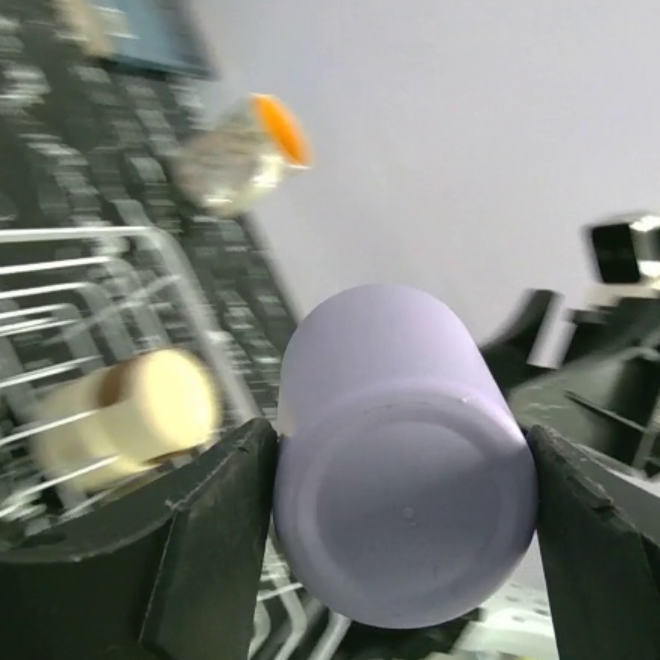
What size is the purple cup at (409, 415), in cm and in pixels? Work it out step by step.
Real span ≈ 9.5 cm
Edges: (399, 628), (415, 289)
Apparent span = √((415 − 399)² + (628 − 289)²) = 339 px
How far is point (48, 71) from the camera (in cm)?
52.9
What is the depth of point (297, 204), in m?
0.802
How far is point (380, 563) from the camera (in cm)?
12.9
